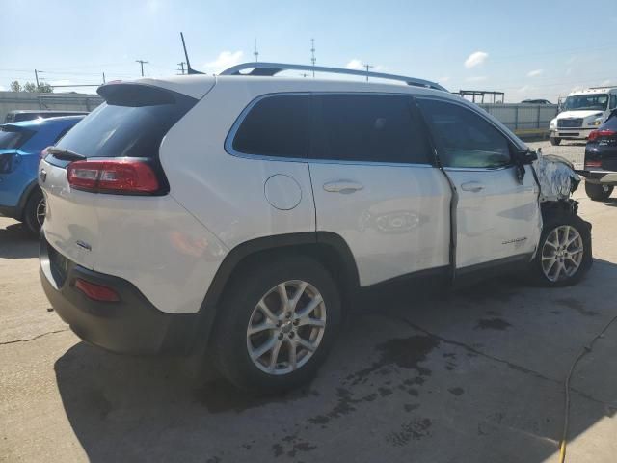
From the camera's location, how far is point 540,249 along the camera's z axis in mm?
4531

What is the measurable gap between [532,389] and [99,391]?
257cm

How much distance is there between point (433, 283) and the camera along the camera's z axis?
3543 mm

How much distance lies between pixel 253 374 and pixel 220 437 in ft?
1.19

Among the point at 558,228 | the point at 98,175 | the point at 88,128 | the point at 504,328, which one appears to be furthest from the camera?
the point at 558,228

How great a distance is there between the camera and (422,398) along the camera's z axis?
2.90 metres

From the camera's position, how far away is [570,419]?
2.71 meters

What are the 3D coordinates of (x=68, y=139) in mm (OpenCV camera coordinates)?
(-1424, -547, 2980)

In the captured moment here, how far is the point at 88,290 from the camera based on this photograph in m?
2.46

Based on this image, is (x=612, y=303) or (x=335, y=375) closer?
(x=335, y=375)

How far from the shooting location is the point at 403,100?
344 centimetres

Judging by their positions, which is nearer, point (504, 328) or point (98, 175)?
point (98, 175)

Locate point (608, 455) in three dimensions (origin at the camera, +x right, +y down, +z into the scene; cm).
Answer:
(146, 109, 243)

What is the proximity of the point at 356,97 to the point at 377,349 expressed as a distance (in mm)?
1718

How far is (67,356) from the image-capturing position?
3350 mm

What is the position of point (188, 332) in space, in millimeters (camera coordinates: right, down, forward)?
(-602, 505, 2516)

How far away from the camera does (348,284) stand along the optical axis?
3105 mm

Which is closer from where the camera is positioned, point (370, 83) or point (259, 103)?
point (259, 103)

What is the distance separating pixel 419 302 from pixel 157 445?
260cm

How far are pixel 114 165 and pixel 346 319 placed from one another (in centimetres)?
171

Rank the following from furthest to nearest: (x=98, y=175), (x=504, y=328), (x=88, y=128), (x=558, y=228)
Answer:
(x=558, y=228)
(x=504, y=328)
(x=88, y=128)
(x=98, y=175)

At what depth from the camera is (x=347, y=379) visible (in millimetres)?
3117

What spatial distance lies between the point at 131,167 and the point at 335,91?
1.38 m
